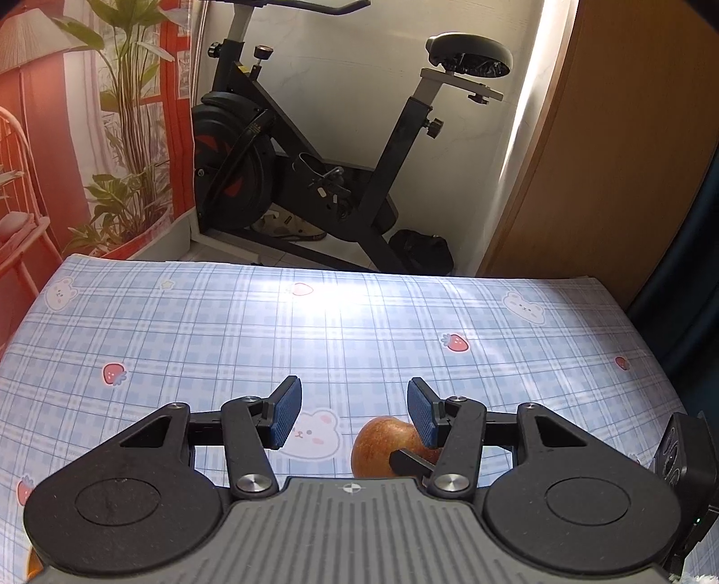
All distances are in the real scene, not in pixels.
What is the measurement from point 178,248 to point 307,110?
2.286 ft

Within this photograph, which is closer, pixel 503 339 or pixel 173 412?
pixel 173 412

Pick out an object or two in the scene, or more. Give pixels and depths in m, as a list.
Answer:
- tablecloth (225, 333): 0.311 m
- wooden panel (607, 157): 0.391 m
- exercise bike (315, 180): 0.744 m
- apple (382, 447): 0.197 m

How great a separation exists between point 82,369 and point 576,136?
71.2 cm

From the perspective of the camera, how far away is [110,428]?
0.22 metres

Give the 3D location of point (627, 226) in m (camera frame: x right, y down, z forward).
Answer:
(0.490, -0.140, 0.446)

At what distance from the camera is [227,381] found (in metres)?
0.28

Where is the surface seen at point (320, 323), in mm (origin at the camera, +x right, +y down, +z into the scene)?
(-35, 19, 340)

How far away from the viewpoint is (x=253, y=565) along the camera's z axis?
3.8 centimetres

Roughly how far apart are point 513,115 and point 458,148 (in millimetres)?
270

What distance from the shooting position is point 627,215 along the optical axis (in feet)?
1.43

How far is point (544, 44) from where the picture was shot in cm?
48.2

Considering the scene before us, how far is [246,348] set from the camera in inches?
11.92

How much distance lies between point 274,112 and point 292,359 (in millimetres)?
850

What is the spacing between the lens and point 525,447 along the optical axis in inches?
2.70

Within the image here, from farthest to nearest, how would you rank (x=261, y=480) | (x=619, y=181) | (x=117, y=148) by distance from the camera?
(x=117, y=148)
(x=619, y=181)
(x=261, y=480)

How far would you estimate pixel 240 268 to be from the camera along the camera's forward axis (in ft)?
1.28

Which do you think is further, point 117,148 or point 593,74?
point 117,148
